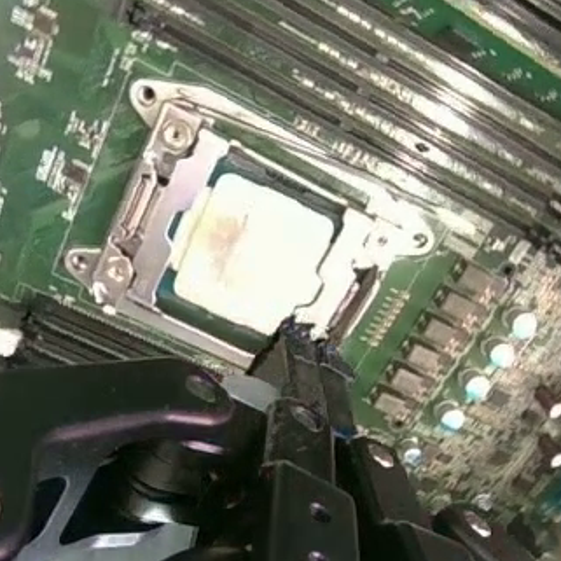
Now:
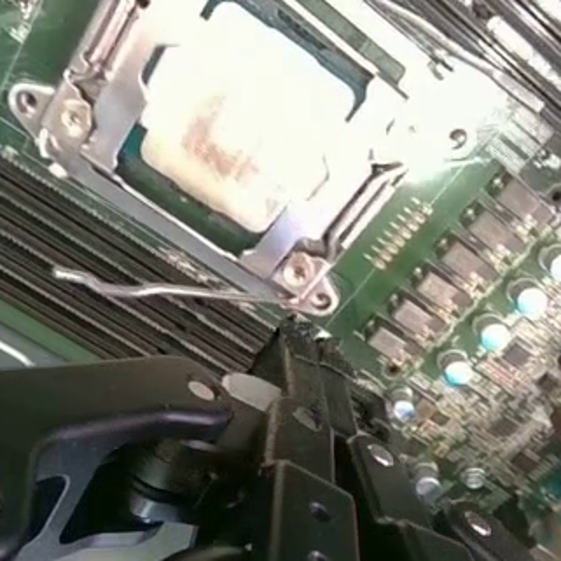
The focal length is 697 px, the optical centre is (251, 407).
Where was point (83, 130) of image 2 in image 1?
[125, 278]
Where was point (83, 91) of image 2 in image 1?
[123, 250]
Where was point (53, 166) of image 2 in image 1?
[105, 307]
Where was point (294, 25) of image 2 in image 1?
[279, 178]
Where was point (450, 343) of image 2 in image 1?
[441, 396]
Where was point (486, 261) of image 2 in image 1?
[460, 328]
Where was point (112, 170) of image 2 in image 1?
[152, 304]
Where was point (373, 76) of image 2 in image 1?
[345, 207]
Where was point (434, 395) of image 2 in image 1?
[436, 440]
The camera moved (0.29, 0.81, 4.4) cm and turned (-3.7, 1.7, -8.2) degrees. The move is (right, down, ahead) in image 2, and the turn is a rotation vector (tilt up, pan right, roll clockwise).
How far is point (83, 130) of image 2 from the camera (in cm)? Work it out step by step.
Match in image 1: (125, 278)
Lens distortion: small
Corrected for the turn = (125, 278) rotated by (3.7, -1.7, 8.2) degrees = (125, 212)
Shift in y = 212 - 130 = 82 px
Pixels from centre = 212 - 407 = -195 px
Depth = (focal length * move down - pixels from centre * move ahead) / shift = (697 * 0.81 - (-195) * 4.4) / 82 = (564.57 - (-858)) / 82 = 1422.57 / 82 = 17.3 cm
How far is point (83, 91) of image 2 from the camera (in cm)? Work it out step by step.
Match in image 1: (123, 250)
Lens distortion: small
Corrected for the turn = (123, 250) rotated by (3.7, -1.7, 8.2) degrees = (127, 182)
Shift in y = 182 - 91 = 91 px
Pixels from centre = 182 - 407 = -225 px
Depth = (focal length * move down - pixels from centre * move ahead) / shift = (697 * 0.81 - (-225) * 4.4) / 91 = (564.57 - (-990)) / 91 = 1554.57 / 91 = 17.1 cm
